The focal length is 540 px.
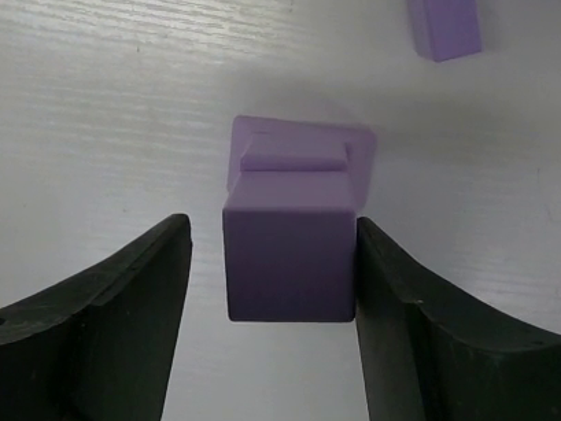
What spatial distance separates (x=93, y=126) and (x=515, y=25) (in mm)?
157

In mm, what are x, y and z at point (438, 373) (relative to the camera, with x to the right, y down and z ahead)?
(18, 19, 64)

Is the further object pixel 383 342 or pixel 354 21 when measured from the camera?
pixel 354 21

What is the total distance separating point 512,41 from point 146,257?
0.147 m

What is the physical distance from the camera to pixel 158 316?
118 mm

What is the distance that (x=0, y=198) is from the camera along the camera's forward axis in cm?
21.4

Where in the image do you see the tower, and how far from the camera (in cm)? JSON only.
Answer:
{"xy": [291, 247], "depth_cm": 12.0}

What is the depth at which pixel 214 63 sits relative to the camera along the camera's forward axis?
0.627ft

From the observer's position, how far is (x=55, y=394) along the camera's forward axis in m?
0.069

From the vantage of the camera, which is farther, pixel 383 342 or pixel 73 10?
pixel 73 10

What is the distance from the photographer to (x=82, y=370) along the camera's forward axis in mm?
77

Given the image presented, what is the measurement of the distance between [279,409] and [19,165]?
14.7 centimetres

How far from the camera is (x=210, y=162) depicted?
0.669 feet

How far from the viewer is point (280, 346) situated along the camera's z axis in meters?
0.229

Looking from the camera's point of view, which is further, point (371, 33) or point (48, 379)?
point (371, 33)

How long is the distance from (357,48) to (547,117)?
0.242ft

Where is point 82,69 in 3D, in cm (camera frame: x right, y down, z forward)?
(-7.3, -5.2, 19.4)

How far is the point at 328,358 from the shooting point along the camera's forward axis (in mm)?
230
